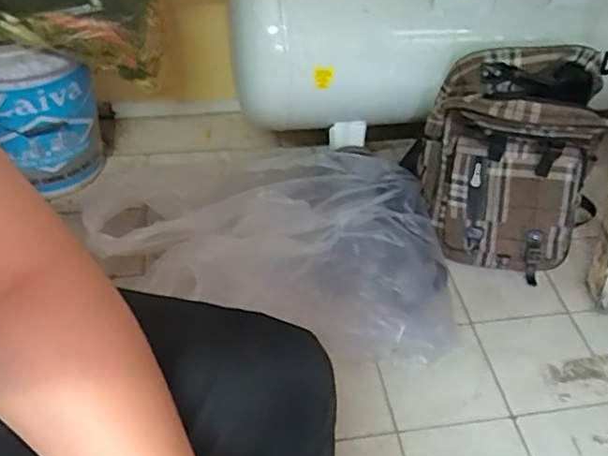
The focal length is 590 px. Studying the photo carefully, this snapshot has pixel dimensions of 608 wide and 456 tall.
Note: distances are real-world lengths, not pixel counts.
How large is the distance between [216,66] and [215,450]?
43.43 inches

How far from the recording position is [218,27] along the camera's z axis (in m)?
1.28

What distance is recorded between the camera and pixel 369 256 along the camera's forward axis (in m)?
0.99

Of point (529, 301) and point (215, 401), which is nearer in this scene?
point (215, 401)

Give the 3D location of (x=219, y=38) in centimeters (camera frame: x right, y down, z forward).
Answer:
(-17.6, -39.4, 130.2)

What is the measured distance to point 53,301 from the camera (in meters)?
0.31

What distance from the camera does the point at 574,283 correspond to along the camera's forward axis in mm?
1121

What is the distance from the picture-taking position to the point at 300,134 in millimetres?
1393

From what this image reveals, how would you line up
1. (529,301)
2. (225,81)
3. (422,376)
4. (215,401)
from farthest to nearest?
1. (225,81)
2. (529,301)
3. (422,376)
4. (215,401)

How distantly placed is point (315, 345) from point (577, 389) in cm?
70.5

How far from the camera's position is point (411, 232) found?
1043 mm

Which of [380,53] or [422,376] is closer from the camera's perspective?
[422,376]

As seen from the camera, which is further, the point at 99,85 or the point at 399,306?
the point at 99,85

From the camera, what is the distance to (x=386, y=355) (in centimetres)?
100.3

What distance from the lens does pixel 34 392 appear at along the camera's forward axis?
30.8 cm

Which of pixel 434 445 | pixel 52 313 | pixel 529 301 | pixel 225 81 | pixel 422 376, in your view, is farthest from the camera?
pixel 225 81

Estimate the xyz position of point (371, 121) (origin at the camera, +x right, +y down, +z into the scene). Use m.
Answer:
(0.135, -0.208, 1.196)

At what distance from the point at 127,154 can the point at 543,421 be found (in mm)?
1043

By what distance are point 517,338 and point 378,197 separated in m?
0.36

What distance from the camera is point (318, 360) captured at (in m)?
0.43

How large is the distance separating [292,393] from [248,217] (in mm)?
522

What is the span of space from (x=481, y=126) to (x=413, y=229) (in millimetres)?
206

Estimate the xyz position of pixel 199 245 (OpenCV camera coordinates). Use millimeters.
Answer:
(-141, 26, 809)
